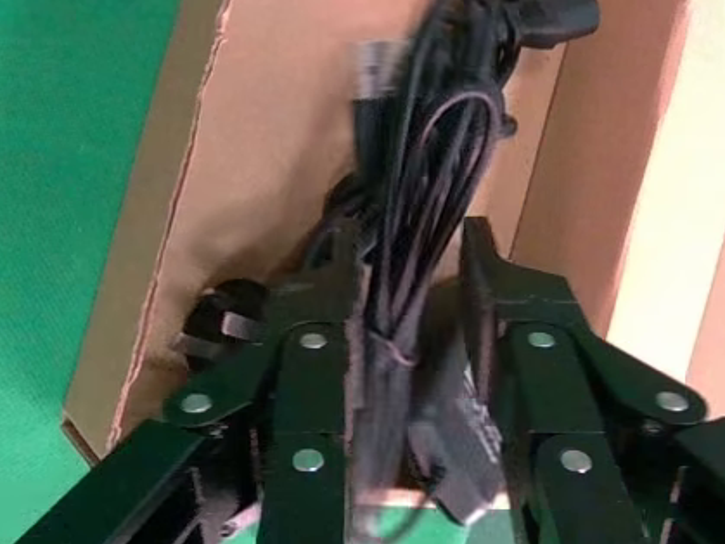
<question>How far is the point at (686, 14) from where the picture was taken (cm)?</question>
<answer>28.0 cm.</answer>
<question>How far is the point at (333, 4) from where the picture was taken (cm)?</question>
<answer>24.3 cm.</answer>
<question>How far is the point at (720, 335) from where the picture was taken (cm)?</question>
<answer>39.3 cm.</answer>
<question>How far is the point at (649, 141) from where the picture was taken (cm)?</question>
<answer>28.1 cm.</answer>
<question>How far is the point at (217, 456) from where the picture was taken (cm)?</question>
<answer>9.8 cm.</answer>
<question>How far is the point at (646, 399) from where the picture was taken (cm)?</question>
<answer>10.0 cm.</answer>
